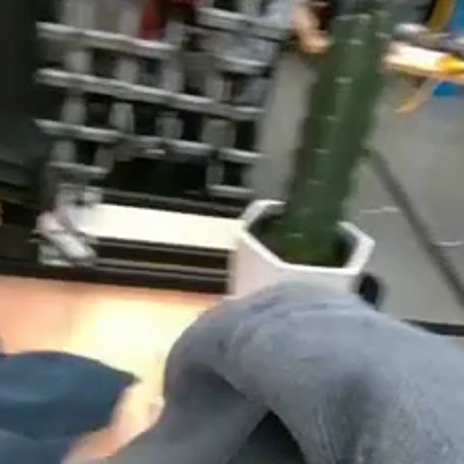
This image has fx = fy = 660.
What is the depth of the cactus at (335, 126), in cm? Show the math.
Physical size ≈ 5.7 cm
Endpoints: (306, 120), (367, 134)
Size in the image = sqrt((367 - 306)^2 + (134 - 120)^2) = 63 px
Depth = focal length * physical size / size in the image = 660 * 5.7 / 63 = 59.7 cm
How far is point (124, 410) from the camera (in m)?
0.633
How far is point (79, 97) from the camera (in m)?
2.407
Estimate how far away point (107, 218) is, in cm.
88.6
